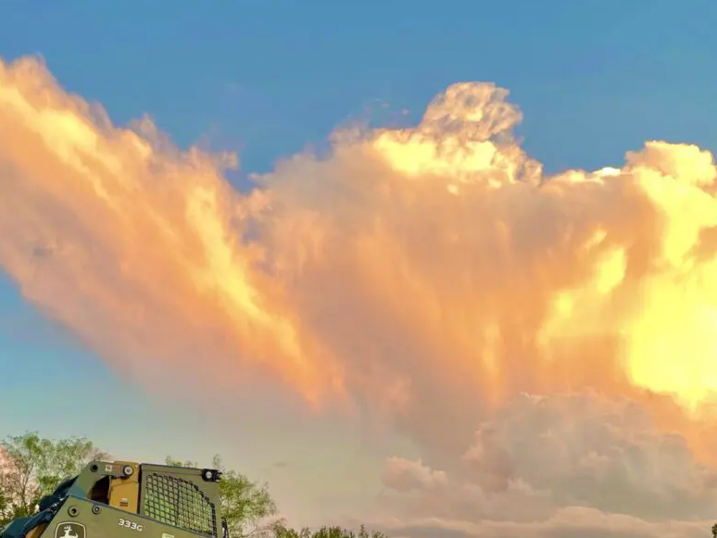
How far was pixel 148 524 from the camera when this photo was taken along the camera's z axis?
14.8 meters

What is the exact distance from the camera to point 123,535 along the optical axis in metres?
14.5

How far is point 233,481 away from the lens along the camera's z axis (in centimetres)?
5265

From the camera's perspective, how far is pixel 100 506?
14443 millimetres

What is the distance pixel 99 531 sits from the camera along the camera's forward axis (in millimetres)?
14352
